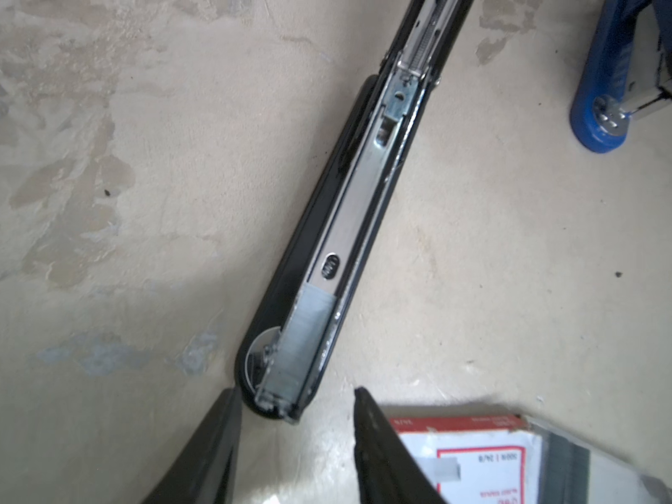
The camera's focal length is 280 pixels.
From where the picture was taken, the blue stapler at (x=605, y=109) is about 21.2 centimetres away.
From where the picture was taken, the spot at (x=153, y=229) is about 11.6 centimetres away.
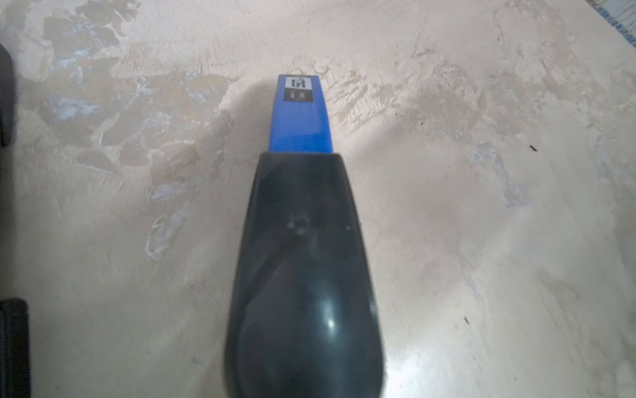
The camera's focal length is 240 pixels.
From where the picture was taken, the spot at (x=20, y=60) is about 12.6 centimetres away.
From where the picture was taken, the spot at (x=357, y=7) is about 22.0 centimetres away.
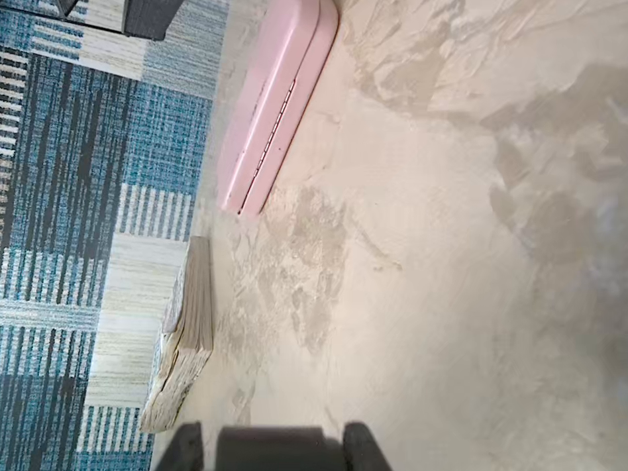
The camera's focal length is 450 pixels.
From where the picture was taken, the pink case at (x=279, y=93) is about 27.9 centimetres away.
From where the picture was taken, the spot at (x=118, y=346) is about 67.4 centimetres away.
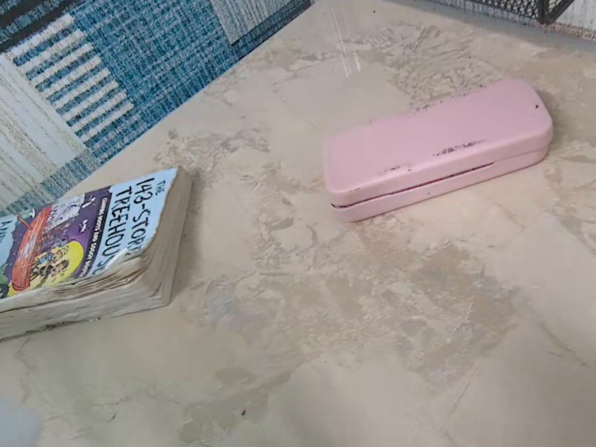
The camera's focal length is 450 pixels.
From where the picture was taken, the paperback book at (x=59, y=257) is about 39.4 centimetres away.
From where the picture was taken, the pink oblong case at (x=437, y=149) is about 31.2 centimetres away.
